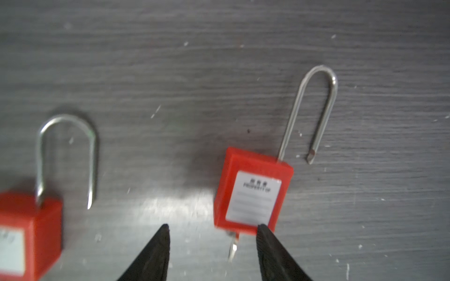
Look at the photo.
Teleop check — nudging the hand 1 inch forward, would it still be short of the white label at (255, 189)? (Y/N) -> N
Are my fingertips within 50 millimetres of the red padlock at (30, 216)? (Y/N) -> N
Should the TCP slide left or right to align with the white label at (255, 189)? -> Right
